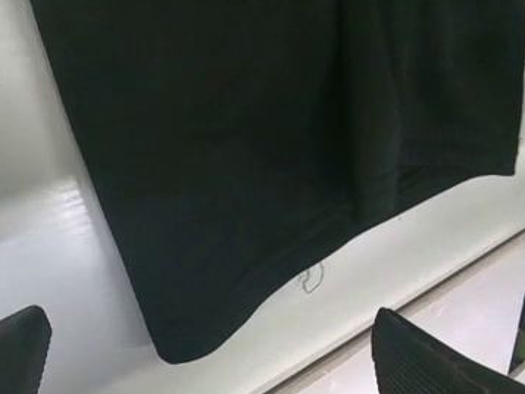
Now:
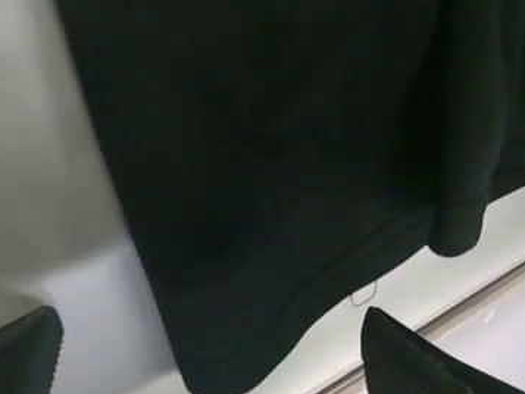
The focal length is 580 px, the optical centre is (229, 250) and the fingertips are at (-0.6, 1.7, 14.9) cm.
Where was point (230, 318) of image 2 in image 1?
[191, 288]
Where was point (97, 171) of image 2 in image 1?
[77, 168]
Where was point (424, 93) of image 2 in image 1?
[335, 101]
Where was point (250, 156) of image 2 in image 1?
[196, 151]
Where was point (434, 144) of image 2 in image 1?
[347, 140]
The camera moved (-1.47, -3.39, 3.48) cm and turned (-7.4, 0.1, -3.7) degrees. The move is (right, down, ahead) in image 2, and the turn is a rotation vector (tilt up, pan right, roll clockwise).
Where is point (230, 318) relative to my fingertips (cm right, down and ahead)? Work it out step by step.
In image 1: (191, 288)
Lens distortion: small
With the camera's turn undone = (191, 288) rotated by (7.4, -0.1, 3.7) degrees = (190, 210)
Shift in y = 210 - 318 = -108 px
Pixels from centre = 210 - 250 = -40 px
Depth = (focal length * move down - pixels from centre * move ahead) / shift = (580 * (-3.39) - (-40) * 3.48) / (-108) = (-1966.2 - (-139.2)) / (-108) = -1827 / (-108) = 16.9 cm
Right of the camera = (x - centre x) * depth / focal length = (230 - 229) * 16.9 / 580 = 0.0 cm
Down from the camera = (y - centre y) * depth / focal length = (318 - 250) * 16.9 / 580 = 2.0 cm
From the fingertips = (right, down, depth) - fingertips = (0.0, 2.0, 16.9) - (-0.6, 1.7, 14.9) = (0.6, 0.3, 2.0) cm
Between the fingers? maybe
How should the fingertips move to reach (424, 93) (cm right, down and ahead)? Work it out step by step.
In image 1: (335, 101)
Lens distortion: small
With the camera's turn undone = (335, 101) rotated by (7.4, -0.1, 3.7) degrees = (351, 26)
Shift in x = 351 - 424 = -73 px
Pixels from centre = 351 - 229 = 122 px
Depth = (focal length * move right - pixels from centre * move ahead) / shift = (580 * (-1.47) - 122 * 3.48) / (-73) = (-852.6 - 424.56) / (-73) = -1277.16 / (-73) = 17.5 cm
Right of the camera = (x - centre x) * depth / focal length = (424 - 229) * 17.5 / 580 = 5.9 cm
Down from the camera = (y - centre y) * depth / focal length = (93 - 250) * 17.5 / 580 = -4.7 cm
From the fingertips = (right, down, depth) - fingertips = (5.9, -4.7, 17.5) - (-0.6, 1.7, 14.9) = (6.5, -6.4, 2.6) cm
Between the fingers? no
